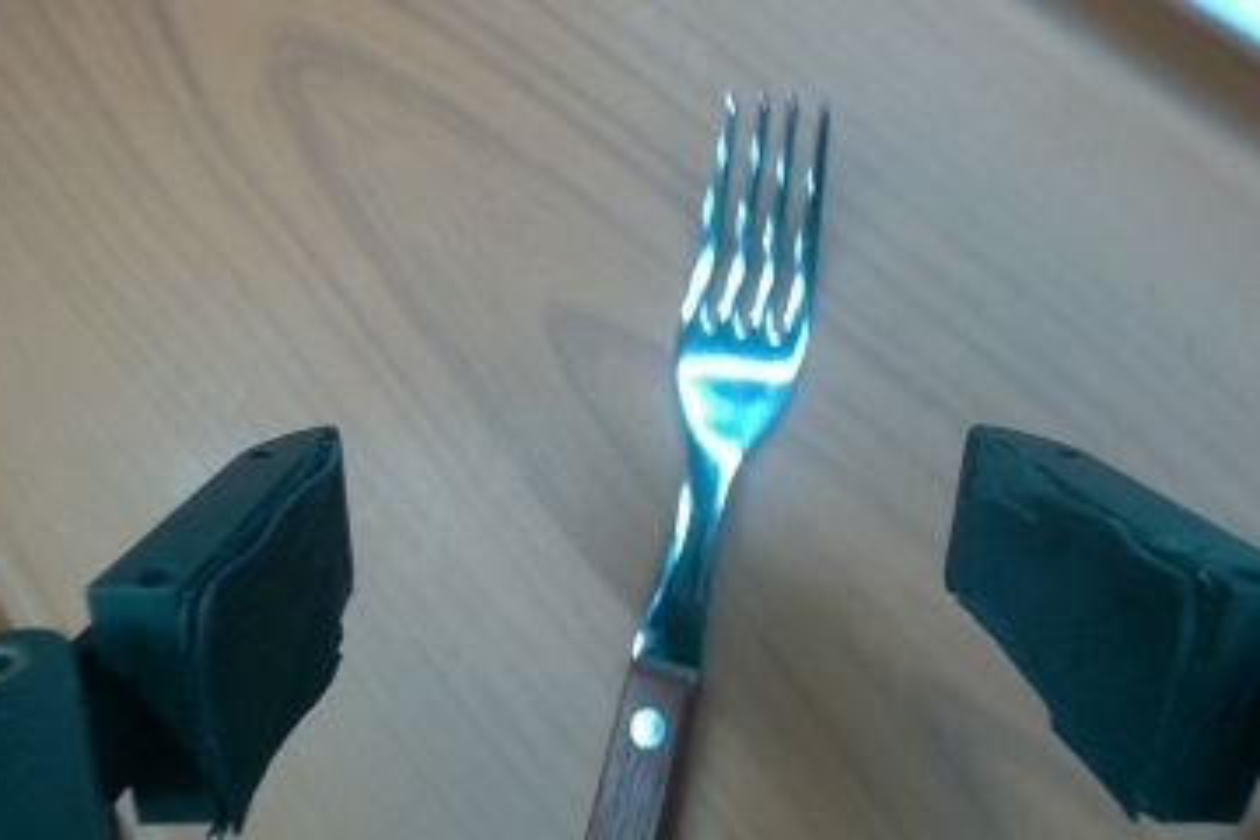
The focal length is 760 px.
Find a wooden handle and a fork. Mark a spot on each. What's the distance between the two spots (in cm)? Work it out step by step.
Wooden handle: pixel (659, 691), depth ≈ 13.7 cm
Fork: pixel (743, 330), depth ≈ 15.2 cm
Difference across the image ≈ 6.9 cm
Depth difference = 15.2 - 13.7 = 1.5 cm
Straight-line distance = √(difference across the image² + depth difference²) = √(6.9² + 1.5²) = 7.1 cm
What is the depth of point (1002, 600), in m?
0.088
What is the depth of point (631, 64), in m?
0.170
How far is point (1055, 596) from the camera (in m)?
0.079
